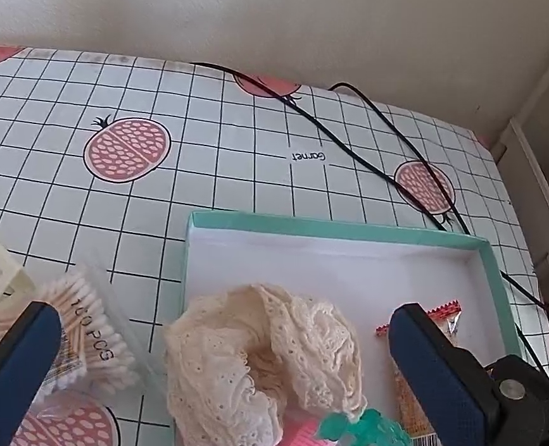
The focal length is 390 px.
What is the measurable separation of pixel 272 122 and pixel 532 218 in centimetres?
34.3

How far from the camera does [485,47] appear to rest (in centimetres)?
39.0

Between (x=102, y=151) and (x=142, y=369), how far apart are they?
0.16 m

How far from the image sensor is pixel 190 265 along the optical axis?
23.0 cm

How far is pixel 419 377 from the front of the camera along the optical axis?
9.3 centimetres

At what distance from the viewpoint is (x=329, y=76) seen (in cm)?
43.7

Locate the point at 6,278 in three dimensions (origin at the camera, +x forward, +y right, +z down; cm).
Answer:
(16.7, -13.8, 3.2)

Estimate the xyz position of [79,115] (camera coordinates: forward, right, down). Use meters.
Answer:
(0.279, -0.157, -0.087)

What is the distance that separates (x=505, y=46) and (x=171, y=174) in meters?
0.42

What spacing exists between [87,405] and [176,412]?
6.1cm

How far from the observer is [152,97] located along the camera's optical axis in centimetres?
31.1

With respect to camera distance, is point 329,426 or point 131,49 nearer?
point 329,426

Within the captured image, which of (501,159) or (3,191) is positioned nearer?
(3,191)

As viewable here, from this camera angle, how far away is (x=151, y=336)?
0.20 m

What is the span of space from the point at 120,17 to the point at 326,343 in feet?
1.28

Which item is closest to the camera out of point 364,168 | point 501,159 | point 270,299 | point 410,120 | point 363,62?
point 270,299

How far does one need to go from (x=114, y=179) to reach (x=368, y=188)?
0.649 feet

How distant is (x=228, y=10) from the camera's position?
0.37 meters

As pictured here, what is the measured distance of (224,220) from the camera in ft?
0.75

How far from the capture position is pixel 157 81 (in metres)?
0.32

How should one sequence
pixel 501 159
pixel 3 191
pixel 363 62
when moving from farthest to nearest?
pixel 501 159
pixel 363 62
pixel 3 191

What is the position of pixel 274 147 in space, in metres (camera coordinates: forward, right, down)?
(0.312, 0.000, -0.061)

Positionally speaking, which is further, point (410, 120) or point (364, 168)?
point (410, 120)
